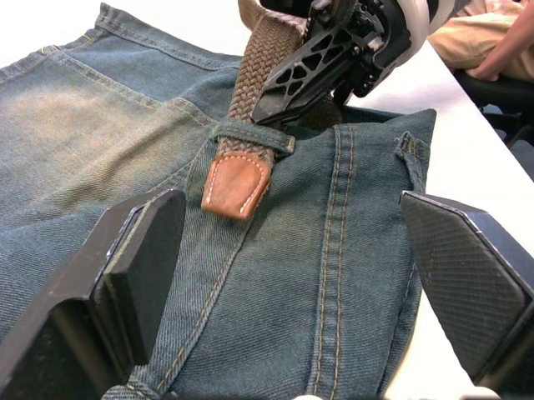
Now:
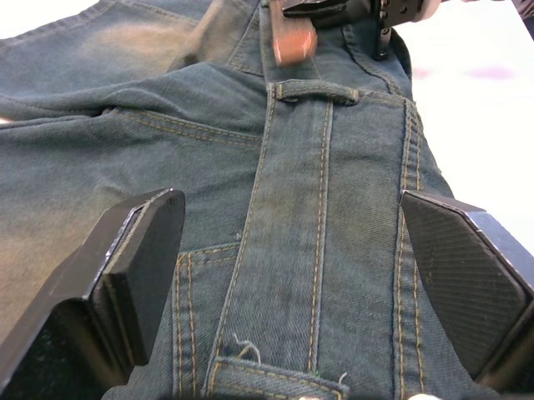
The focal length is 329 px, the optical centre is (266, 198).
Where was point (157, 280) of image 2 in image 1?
on the gripper
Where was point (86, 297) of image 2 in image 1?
on the gripper
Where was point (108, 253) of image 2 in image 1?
on the gripper
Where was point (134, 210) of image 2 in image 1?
on the gripper
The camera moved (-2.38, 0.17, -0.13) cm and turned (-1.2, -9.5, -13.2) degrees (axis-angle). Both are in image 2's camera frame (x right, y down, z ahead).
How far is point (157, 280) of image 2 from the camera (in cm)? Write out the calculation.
Match in image 1: it moves with the camera, so can't triangulate
Depth: about 7.4 cm
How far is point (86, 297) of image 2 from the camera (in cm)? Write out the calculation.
Match in image 1: it moves with the camera, so can't triangulate
Depth: about 5.4 cm
